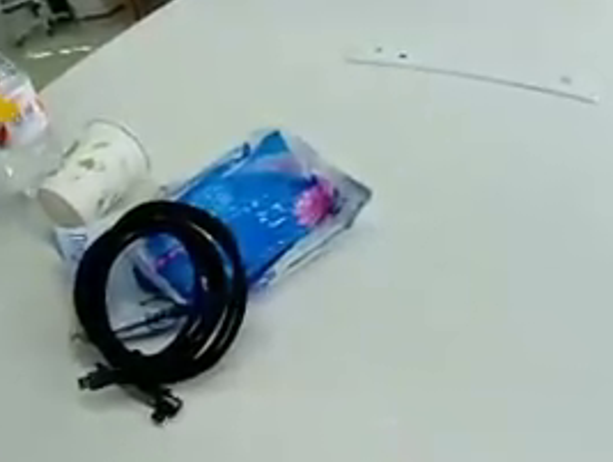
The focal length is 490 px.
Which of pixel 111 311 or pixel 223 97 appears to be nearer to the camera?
pixel 111 311

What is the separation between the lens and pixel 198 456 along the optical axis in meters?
0.23

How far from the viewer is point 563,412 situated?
22.8cm

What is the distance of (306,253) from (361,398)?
107mm

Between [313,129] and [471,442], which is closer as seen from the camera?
[471,442]

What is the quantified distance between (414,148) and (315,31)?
0.33 m

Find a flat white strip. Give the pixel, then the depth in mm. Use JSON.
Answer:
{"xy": [478, 72], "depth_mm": 517}

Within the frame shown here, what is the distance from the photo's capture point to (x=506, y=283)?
297mm

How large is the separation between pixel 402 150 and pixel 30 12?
4.84 metres

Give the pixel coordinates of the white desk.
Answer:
(598, 288)

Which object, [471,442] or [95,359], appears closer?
[471,442]

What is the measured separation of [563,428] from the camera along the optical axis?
8.73 inches

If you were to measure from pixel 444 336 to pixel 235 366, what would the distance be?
12.3 cm

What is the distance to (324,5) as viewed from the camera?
0.74m

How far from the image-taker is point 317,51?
59.3 cm

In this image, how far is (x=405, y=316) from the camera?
0.941 feet

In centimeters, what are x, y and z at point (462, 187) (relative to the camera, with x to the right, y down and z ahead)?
(12.5, -3.5, 37.0)

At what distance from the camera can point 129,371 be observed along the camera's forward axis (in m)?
0.25

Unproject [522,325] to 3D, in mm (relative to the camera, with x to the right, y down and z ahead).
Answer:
(135, 52, 273)
